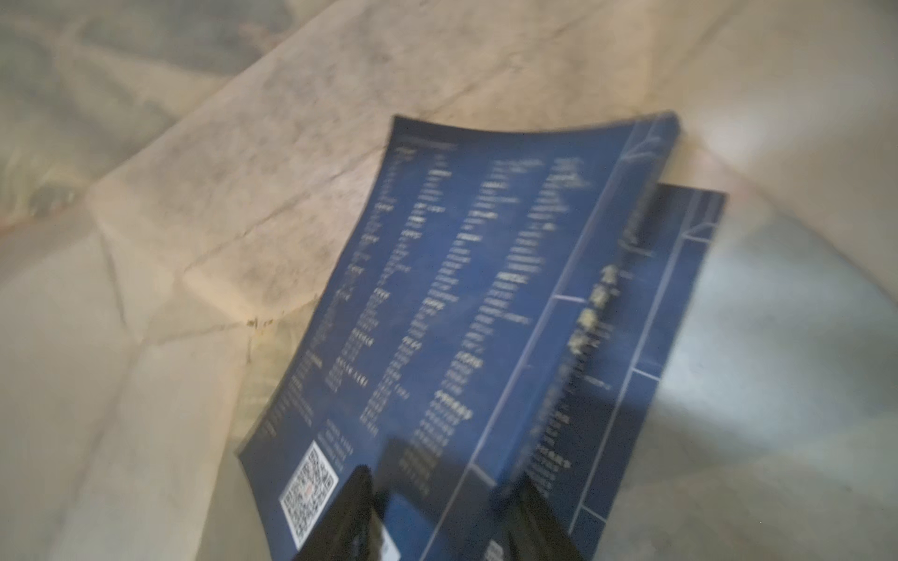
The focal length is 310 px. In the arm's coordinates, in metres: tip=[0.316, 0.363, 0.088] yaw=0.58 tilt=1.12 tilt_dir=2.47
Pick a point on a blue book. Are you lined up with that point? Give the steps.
Blue book: at (428, 372)
Where the gripper would land if lowered vertically: (439, 471)
Error right in the picture ≈ 0.000 m
Error up in the picture ≈ 0.026 m
Picture right, in the arm's axes = (cos(yaw), sin(yaw)) = (cos(0.58), sin(0.58)) = (0.836, 0.548)
Picture up, in the arm's axes = (-sin(yaw), cos(yaw)) = (-0.548, 0.836)
Move = error right * picture right + error up * picture up = 0.000 * (0.836, 0.548) + 0.026 * (-0.548, 0.836) = (-0.014, 0.022) m
Target = tip + move = (0.316, 0.363) + (-0.014, 0.022) = (0.302, 0.385) m
Distance to move = sqrt((-0.014)^2 + 0.022^2) = 0.026 m
Lined up (within 0.02 m)? 0.026 >= 0.02, so no
